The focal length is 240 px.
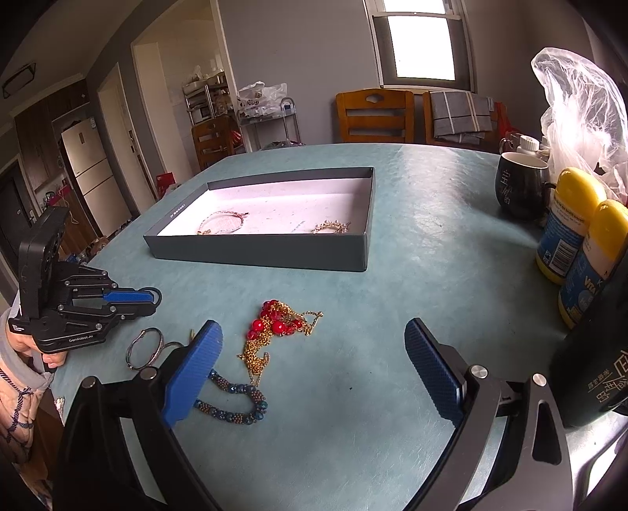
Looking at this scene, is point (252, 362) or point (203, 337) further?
point (252, 362)

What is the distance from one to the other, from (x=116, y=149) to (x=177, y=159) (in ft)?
4.113

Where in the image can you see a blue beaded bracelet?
(236, 405)

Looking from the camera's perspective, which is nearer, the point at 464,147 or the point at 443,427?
the point at 443,427

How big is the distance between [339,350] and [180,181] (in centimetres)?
265.7

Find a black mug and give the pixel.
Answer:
(520, 187)

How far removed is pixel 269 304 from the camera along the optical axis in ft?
0.608

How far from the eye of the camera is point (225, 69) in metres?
1.184

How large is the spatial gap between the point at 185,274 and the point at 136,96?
8.605ft

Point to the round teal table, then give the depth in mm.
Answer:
[412, 275], 202 mm

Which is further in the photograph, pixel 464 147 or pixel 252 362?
pixel 464 147

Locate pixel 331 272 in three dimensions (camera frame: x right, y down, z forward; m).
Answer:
(0.019, 0.013, 0.224)

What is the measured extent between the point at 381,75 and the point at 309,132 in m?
0.566

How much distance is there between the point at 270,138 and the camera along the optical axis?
1.443m

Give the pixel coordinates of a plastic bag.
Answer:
(581, 110)

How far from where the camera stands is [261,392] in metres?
0.142

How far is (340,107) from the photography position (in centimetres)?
110.9

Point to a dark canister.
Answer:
[597,374]

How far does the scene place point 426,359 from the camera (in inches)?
3.27

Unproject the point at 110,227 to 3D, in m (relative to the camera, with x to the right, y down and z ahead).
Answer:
(-2.821, -0.441, 2.515)

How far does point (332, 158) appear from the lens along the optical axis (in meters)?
0.507

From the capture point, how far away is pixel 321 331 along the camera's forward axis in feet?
0.574
